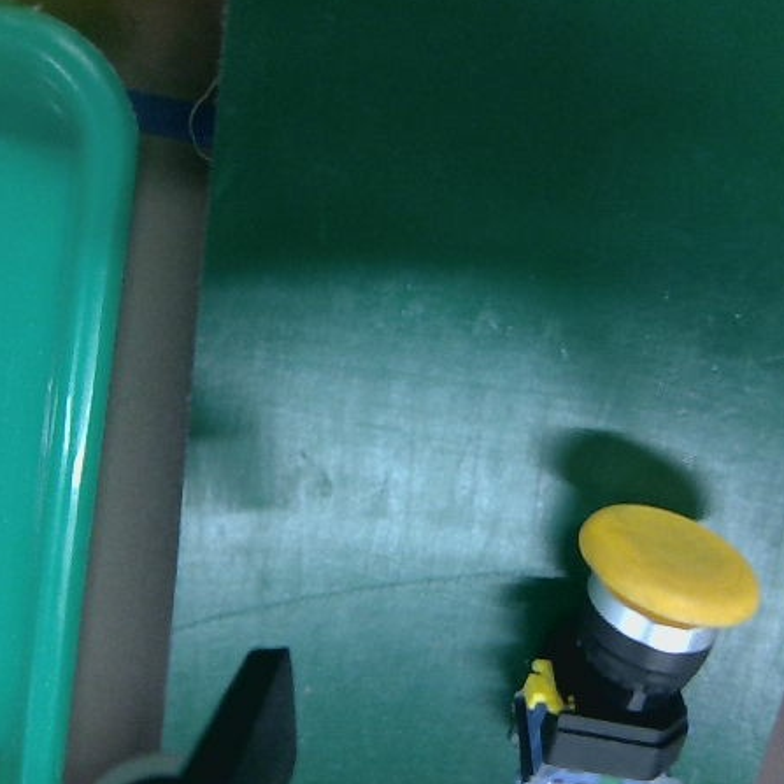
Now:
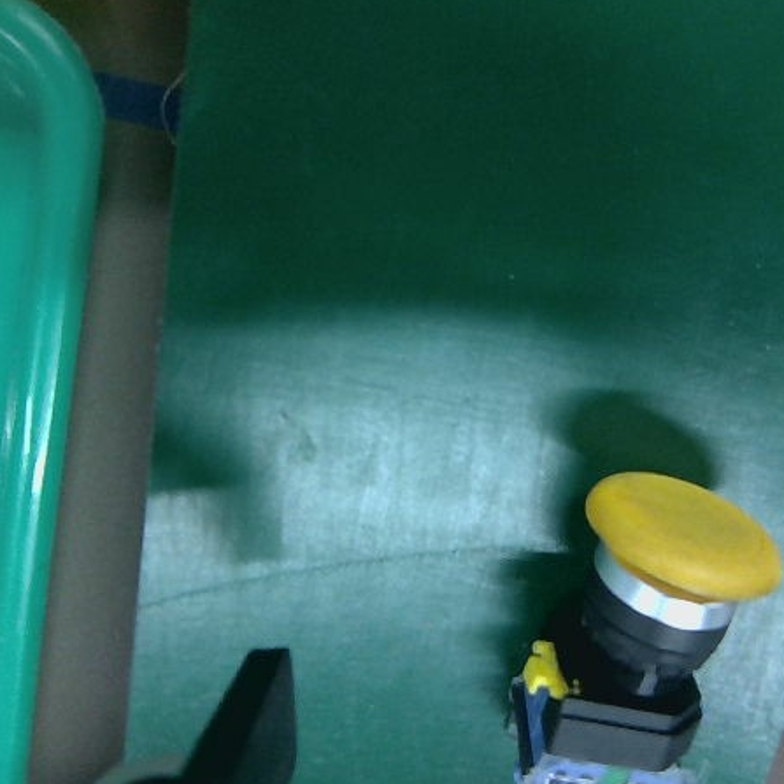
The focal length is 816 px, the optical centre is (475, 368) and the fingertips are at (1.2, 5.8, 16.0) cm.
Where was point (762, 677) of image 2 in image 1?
[747, 692]
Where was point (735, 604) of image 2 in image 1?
[717, 629]
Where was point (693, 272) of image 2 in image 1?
[677, 322]
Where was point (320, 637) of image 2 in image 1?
[336, 655]
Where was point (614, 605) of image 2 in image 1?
[605, 629]
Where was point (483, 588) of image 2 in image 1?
[486, 610]
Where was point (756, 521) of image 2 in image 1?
[739, 550]
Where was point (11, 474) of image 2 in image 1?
[52, 467]
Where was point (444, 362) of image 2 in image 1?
[449, 405]
